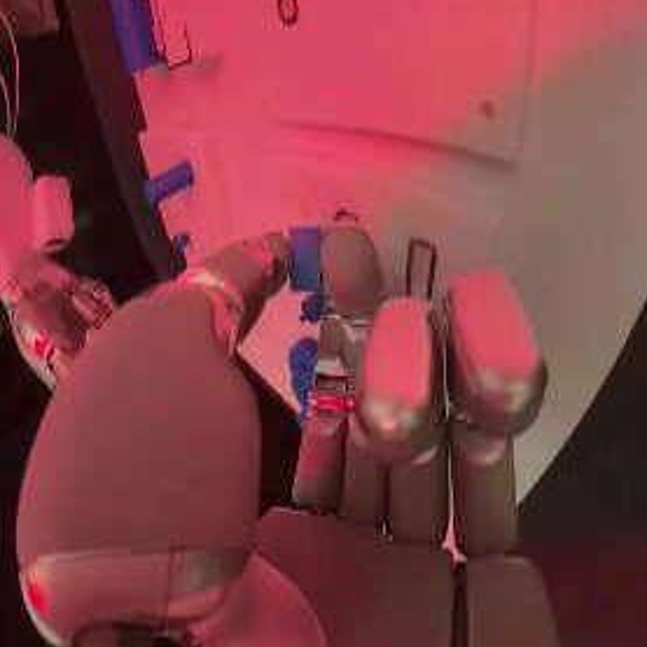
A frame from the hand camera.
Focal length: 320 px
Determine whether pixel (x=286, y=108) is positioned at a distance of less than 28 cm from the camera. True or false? True.
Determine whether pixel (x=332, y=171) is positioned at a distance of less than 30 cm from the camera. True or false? True.
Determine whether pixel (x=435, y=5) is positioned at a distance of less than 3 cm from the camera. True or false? False.
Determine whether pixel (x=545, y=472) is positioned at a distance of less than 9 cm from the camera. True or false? False.
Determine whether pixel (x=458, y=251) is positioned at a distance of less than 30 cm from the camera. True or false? True.
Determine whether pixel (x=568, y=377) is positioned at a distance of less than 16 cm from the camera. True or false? True.
